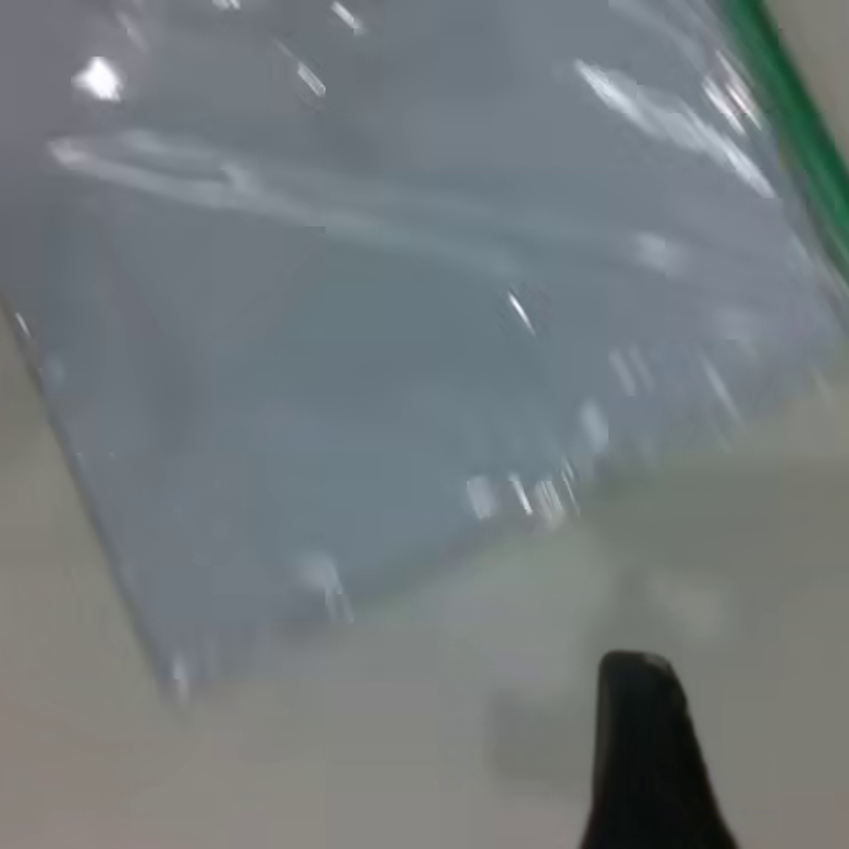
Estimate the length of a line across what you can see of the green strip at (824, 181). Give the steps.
True span ≈ 1.3 cm
Opposite edges: (806, 191), (847, 171)
Span in pixels = √((847 - 806)² + (191 - 171)²) = 46 px
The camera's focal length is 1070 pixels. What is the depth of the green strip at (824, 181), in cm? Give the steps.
Distance = focal length · true span / span in pixels = 1070 · 1.3 / 46 = 30.2 cm
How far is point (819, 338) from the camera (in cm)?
31.7
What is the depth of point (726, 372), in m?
0.319
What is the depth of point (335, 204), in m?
0.334
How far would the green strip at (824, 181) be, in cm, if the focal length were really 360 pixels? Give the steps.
Distance = focal length · true span / span in pixels = 360 · 1.3 / 46 = 10.2 cm
